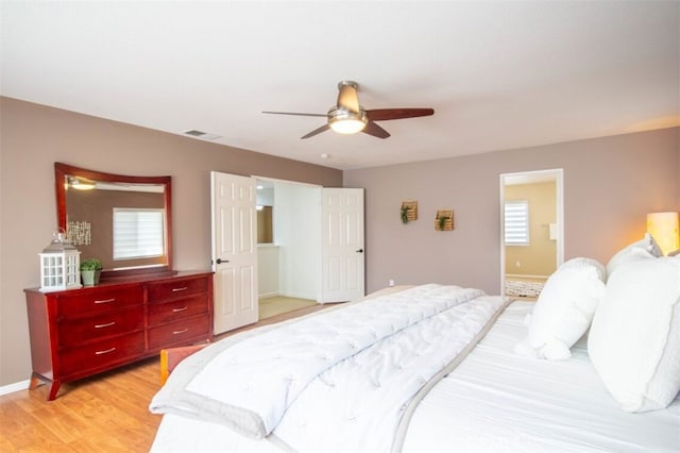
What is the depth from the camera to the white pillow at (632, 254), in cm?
188.6
